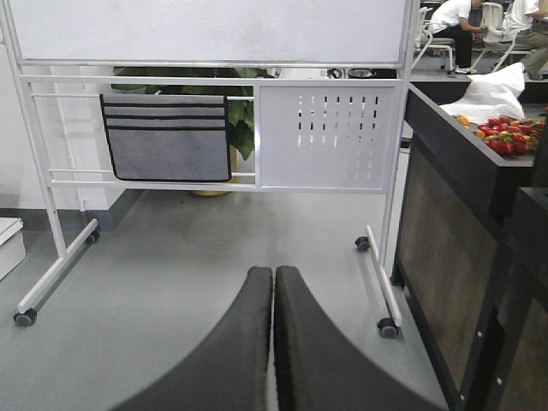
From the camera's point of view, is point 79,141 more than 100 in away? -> Nope.
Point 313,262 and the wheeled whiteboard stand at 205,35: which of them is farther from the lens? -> point 313,262
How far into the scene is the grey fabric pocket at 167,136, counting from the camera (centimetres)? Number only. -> 137.3
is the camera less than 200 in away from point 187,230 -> Yep.
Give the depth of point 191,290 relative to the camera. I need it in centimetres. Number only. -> 159.3
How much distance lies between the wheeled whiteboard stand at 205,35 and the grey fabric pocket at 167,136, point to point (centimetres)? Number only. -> 33.9
